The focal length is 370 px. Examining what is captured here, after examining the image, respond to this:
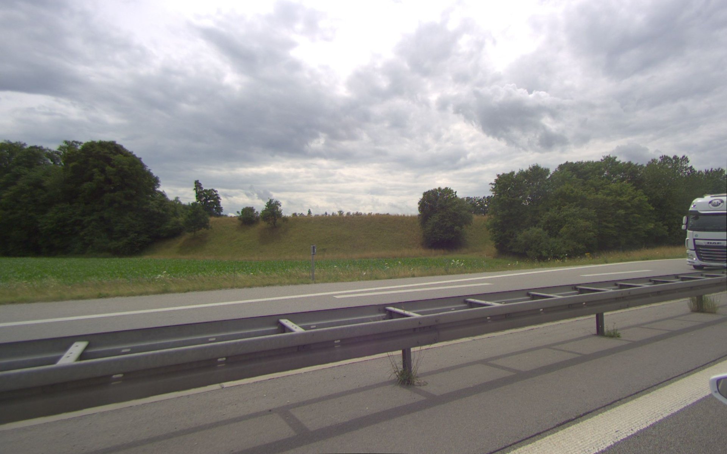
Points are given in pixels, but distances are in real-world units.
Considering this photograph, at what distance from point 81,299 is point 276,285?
4785 mm

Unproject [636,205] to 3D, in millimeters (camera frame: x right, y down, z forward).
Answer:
(43068, -3691, 59456)

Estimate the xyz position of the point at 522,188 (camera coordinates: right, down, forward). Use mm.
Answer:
(26013, -6591, 62208)

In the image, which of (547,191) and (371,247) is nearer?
(547,191)

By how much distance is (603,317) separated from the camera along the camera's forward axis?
7.38 meters

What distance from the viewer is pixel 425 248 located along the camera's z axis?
72.1 m

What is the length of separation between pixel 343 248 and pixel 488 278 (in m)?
64.1

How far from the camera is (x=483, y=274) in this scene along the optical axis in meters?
14.8

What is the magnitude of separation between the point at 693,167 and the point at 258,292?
82.1m

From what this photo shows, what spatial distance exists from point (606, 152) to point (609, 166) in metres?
4.15

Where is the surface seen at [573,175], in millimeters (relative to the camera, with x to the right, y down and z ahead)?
(35596, -8887, 63919)

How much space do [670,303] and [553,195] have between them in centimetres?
6138

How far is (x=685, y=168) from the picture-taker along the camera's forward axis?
66.6 metres

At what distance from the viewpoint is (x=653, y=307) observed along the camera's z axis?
8584 millimetres

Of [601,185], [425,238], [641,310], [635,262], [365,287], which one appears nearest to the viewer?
[641,310]

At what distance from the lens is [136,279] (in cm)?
2504

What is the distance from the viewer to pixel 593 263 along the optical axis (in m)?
20.6

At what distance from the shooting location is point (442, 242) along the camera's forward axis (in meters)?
76.1

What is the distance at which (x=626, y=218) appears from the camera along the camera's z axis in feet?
185

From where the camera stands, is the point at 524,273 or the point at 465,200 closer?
the point at 524,273

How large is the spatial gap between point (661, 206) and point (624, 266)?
58.5m

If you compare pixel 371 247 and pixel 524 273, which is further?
pixel 371 247

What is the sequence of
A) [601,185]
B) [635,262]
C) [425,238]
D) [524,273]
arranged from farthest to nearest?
[425,238] → [601,185] → [635,262] → [524,273]
